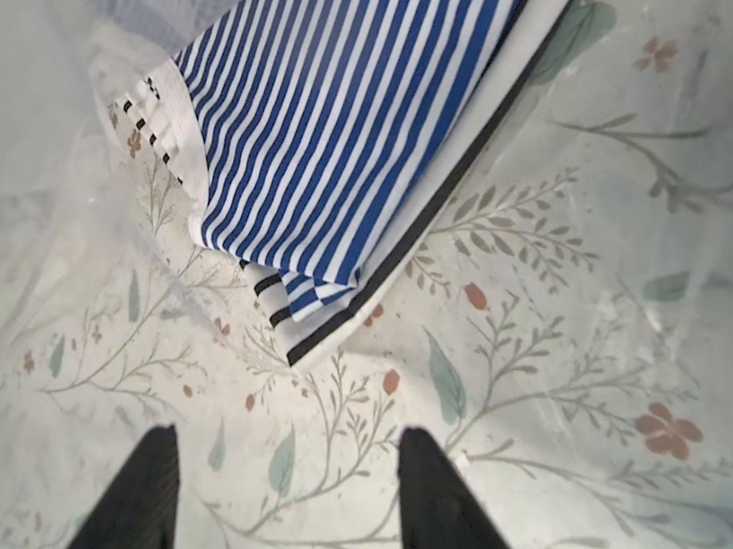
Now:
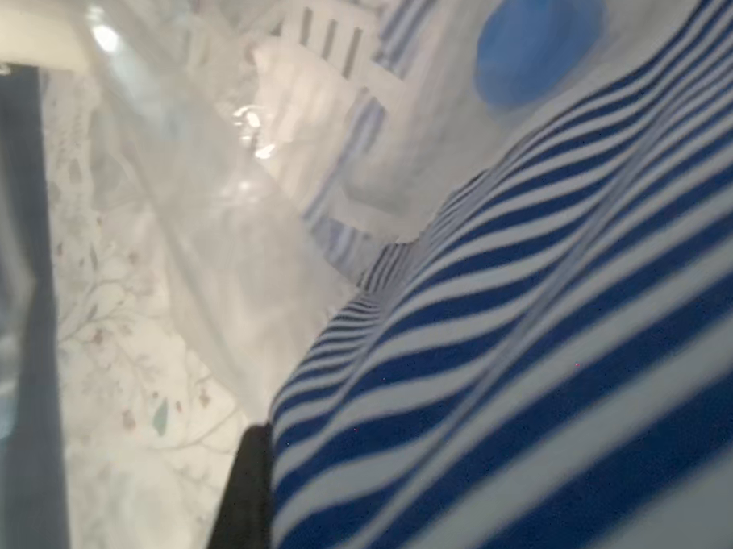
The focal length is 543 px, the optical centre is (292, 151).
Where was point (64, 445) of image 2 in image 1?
out of view
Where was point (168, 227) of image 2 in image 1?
[79, 159]
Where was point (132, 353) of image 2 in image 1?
[38, 292]
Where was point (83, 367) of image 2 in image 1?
out of view
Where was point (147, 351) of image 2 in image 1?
[50, 289]
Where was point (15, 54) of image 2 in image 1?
out of view
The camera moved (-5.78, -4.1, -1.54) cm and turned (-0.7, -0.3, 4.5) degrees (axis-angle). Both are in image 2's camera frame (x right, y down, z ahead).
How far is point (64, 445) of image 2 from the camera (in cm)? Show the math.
Same point in image 1: out of view, so can't triangulate
Estimated depth ≈ 51.7 cm
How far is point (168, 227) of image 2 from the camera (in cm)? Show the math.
Same point in image 1: (79, 159)
Lens distortion: small
Corrected for the turn = (79, 159) rotated by (0.7, 0.3, -4.5) degrees = (83, 169)
Disparity in x = 83 - 168 = -85 px
Pixels from centre = 83 - 292 = -209 px
Depth = (focal length * move right - pixels from centre * move ahead) / disparity = (543 * (-5.78) - (-209) * (-1.54)) / (-85) = (-3138.54 - 321.86) / (-85) = -3460.4 / (-85) = 40.7 cm
